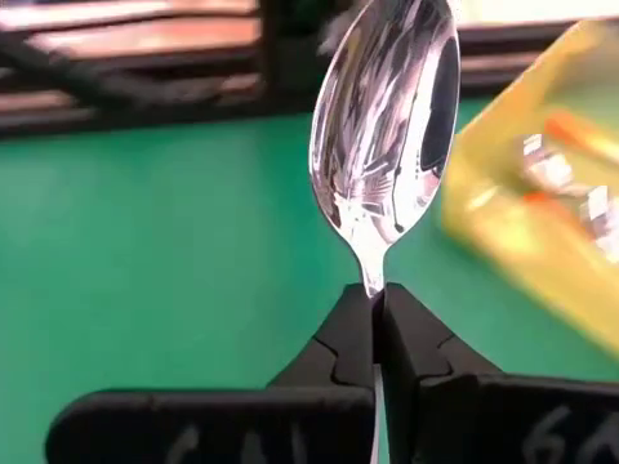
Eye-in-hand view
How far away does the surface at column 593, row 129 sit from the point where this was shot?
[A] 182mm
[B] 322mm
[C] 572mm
B
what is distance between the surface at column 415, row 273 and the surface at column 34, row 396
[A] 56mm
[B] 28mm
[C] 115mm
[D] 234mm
D
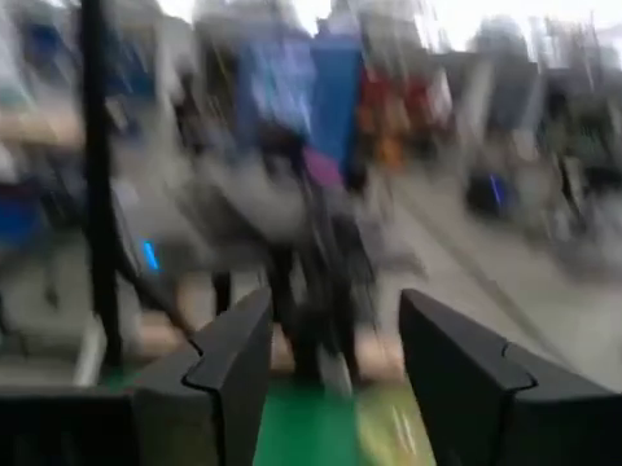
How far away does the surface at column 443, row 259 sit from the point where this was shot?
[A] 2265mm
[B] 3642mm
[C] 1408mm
B
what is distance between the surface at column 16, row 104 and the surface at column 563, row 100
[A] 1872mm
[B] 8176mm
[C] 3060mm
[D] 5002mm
D
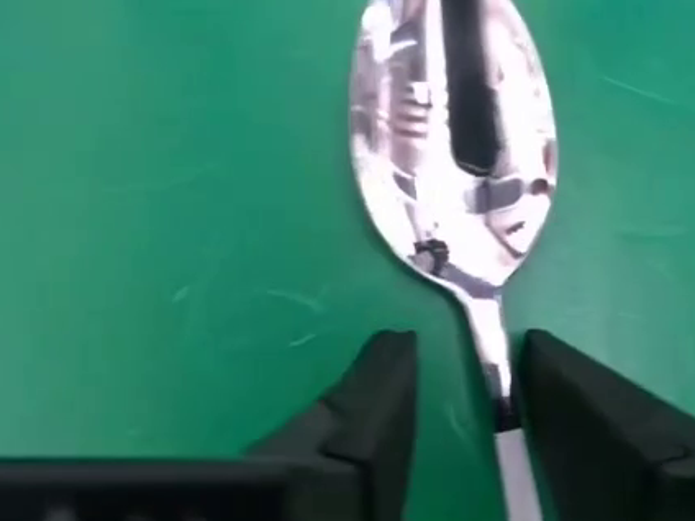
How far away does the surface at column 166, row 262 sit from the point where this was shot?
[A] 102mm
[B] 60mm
A
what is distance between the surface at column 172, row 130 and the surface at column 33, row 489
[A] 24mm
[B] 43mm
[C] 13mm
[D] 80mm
D
